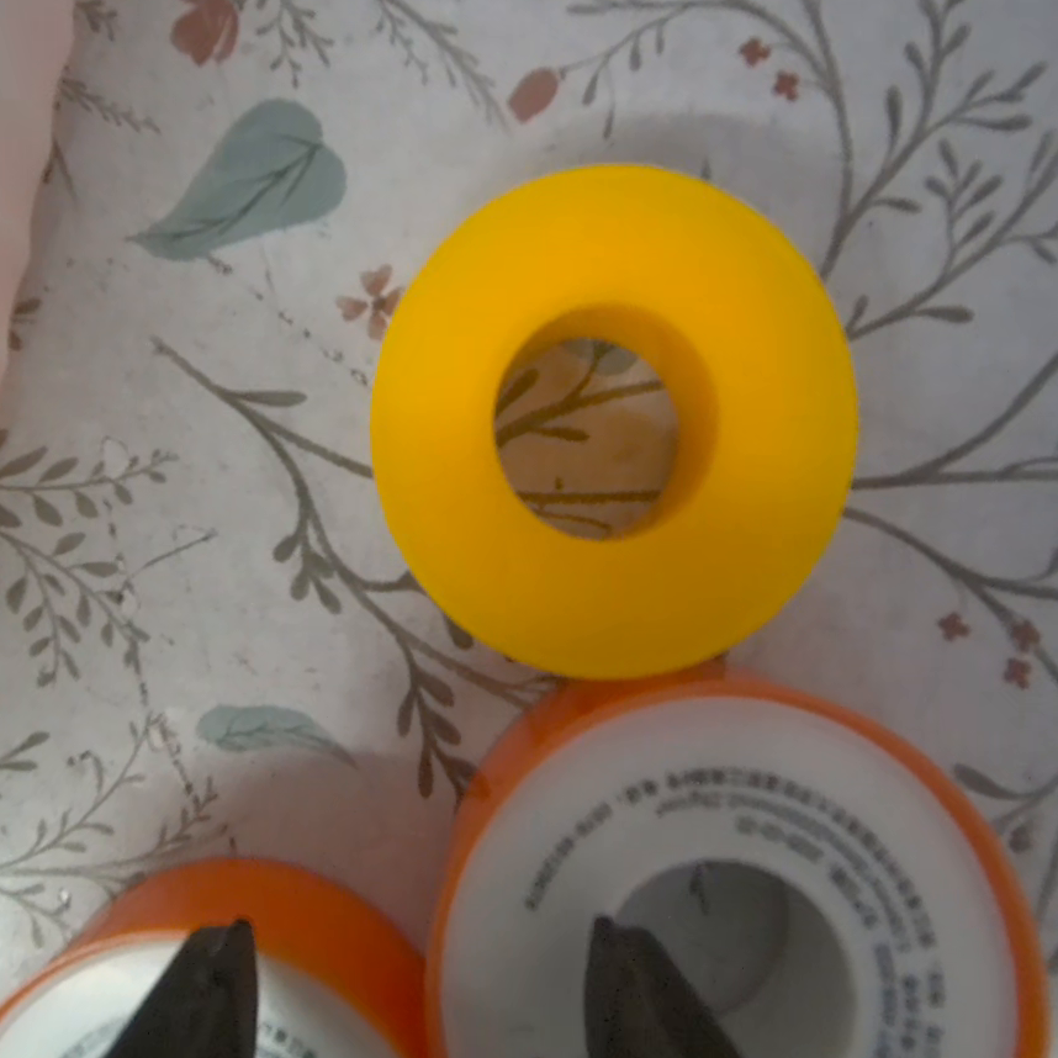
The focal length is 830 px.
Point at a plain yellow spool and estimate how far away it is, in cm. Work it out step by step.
Location: (619, 254)
Endpoints: (371, 421), (857, 421)
Size in pixels = 857 − 371 = 486 px
Real size ≈ 5.9 cm
Depth = focal length × real size ÷ size in pixels = 830 × 5.9 ÷ 486 = 10.1 cm
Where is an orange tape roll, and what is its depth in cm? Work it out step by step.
Location: (693, 804)
Endpoints: (428, 964), (1041, 964)
Size in pixels = 1041 − 428 = 613 px
Real size ≈ 7.1 cm
Depth = focal length × real size ÷ size in pixels = 830 × 7.1 ÷ 613 = 9.6 cm
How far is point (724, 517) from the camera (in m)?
0.10
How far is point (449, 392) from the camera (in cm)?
10.3
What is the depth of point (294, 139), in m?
0.13
